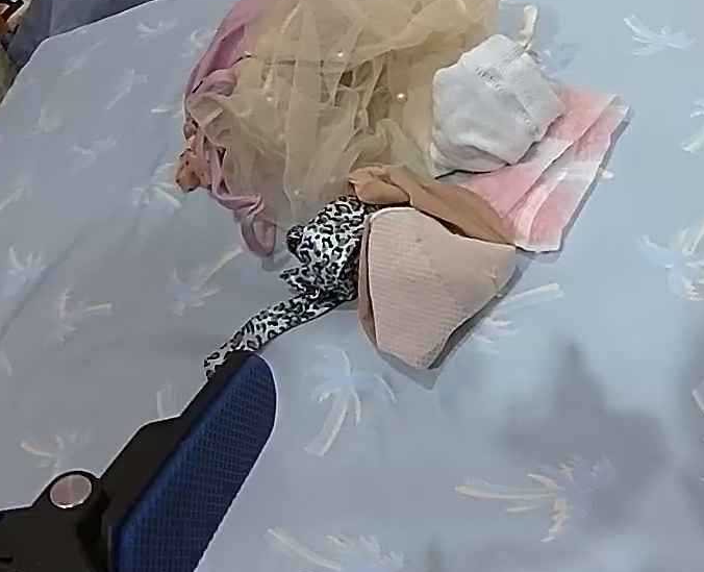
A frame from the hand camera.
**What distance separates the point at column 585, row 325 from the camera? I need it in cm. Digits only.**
26.0

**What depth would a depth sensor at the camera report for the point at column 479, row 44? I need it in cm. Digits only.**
28.7

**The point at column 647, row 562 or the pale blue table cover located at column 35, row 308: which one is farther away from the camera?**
pale blue table cover located at column 35, row 308

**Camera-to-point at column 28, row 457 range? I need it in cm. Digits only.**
31.8

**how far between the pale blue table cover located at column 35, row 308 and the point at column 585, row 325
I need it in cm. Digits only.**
32.9

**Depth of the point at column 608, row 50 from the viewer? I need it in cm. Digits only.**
35.0

